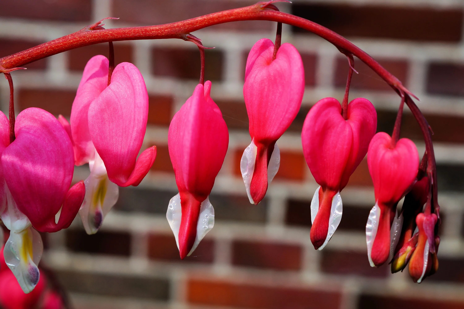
What is the Euclidean distance between the white teardrop petal near (97, 197) and the pink outer petal near (121, 124)? Answer in a sentence.
Answer: They're about 2.0 centimeters apart.
Find the distance between the white teardrop petal near (97, 197) and the camera. Answer in a sentence.
Answer: It's 11.9 centimeters away.
How far is the point at (62, 182) to the heart-shaped bloom near (109, 134)? Tell me briefly.
Answer: approx 1.2 centimeters
depth of the heart-shaped bloom near (109, 134)
Tell me briefly.
Answer: Somewhere near 10.6 centimeters.
Not the pixel distance, the real one: how far is the point at (360, 134) from the point at (149, 33)? Tell me briefly.
Answer: Roughly 4.0 centimeters in a straight line.
